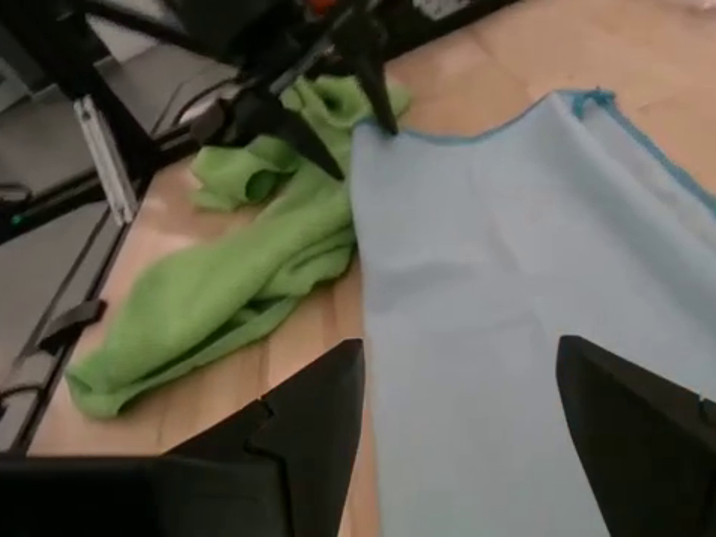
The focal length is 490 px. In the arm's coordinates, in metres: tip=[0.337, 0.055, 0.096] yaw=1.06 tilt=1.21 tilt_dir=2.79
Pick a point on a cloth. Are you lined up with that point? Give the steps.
Cloth: pixel (563, 286)
Going straight down, the gripper lands at: (556, 525)
Error right in the image ≈ 0.027 m
Error up in the image ≈ 0.113 m
Image right, in the arm's axes = (cos(yaw), sin(yaw)) = (cos(1.06), sin(1.06)) = (0.489, 0.872)
Image up, in the arm's axes = (-sin(yaw), cos(yaw)) = (-0.872, 0.489)
Move = error right × image right + error up × image up = 0.027 × (0.489, 0.872) + 0.113 × (-0.872, 0.489) = (-0.085, 0.079) m
Target = tip + move = (0.337, 0.055) + (-0.085, 0.079) = (0.252, 0.134) m
Distance to move = √((-0.085)² + 0.079²) = 0.116 m
Lined up (within 0.02 m)? 0.116 ≥ 0.02, so no
